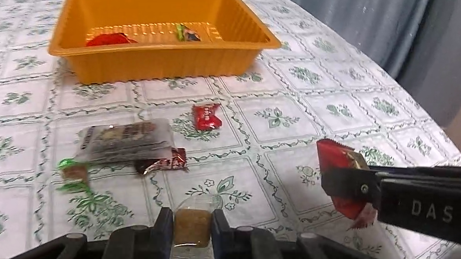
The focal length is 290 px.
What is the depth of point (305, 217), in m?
0.237
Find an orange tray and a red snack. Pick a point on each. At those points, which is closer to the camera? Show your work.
Orange tray: at (147, 13), depth ≈ 45.2 cm
Red snack: at (204, 118), depth ≈ 29.8 cm
Compare the depths: 29.8 < 45.2
Answer: red snack
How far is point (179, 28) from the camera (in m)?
0.423
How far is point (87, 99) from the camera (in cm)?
32.3
